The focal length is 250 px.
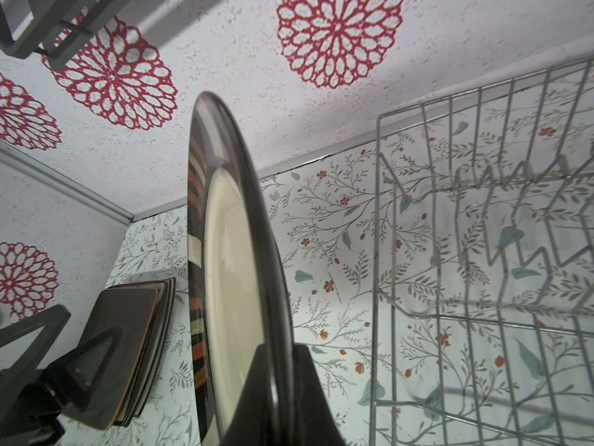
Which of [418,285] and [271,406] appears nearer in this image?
[271,406]

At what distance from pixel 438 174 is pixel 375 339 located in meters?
0.230

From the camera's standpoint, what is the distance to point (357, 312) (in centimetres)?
33.3

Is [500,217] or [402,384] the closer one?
[402,384]

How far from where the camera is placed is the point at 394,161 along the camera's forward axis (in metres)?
0.407

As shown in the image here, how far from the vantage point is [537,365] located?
0.797ft

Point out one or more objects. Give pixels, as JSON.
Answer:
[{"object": "plate", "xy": [234, 251]}]

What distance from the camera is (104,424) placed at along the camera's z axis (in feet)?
1.185

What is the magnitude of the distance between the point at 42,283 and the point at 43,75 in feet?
1.464

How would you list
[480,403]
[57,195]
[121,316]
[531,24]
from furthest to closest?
1. [57,195]
2. [121,316]
3. [531,24]
4. [480,403]

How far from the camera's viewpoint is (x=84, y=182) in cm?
63.1

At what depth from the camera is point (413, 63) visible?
389 millimetres

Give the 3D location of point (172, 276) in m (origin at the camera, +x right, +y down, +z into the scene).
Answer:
(-0.270, 0.108, 0.527)

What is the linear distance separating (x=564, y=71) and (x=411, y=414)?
455 millimetres

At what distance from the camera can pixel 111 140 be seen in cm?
51.6

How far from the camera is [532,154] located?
32.1 centimetres

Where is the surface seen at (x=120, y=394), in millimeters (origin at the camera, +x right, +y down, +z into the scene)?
(-275, 249, 377)

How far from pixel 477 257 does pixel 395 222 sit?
0.096 m
